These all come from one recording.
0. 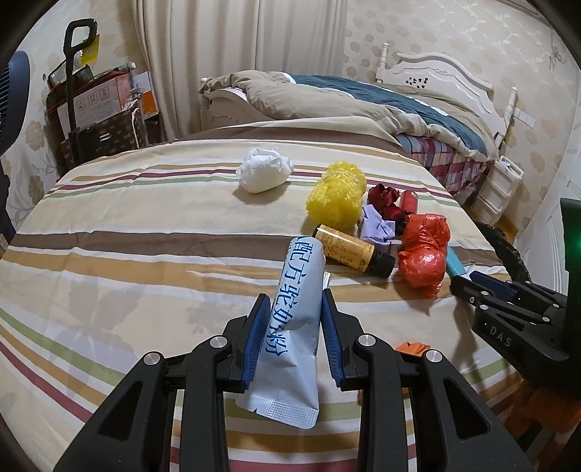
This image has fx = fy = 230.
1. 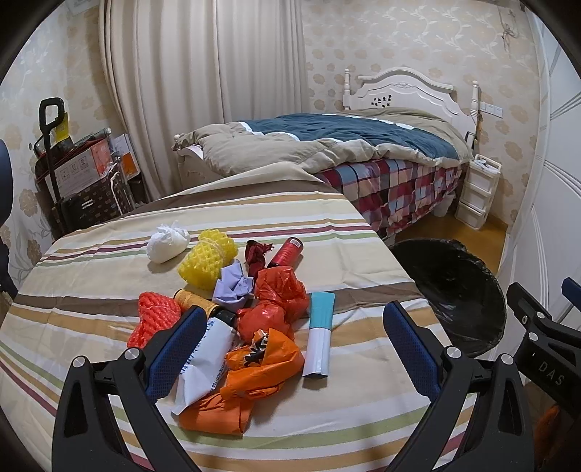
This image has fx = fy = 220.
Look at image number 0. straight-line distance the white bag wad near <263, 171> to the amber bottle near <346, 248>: 0.12 metres.
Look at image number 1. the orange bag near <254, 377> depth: 0.13 metres.
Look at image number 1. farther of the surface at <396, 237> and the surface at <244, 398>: The surface at <396, 237>.
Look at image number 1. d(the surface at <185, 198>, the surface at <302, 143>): 0.33 metres.
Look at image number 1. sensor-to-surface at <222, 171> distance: 0.62 metres.
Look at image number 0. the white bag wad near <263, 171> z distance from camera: 0.22 metres.
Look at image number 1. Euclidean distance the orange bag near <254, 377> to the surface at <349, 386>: 0.08 metres.
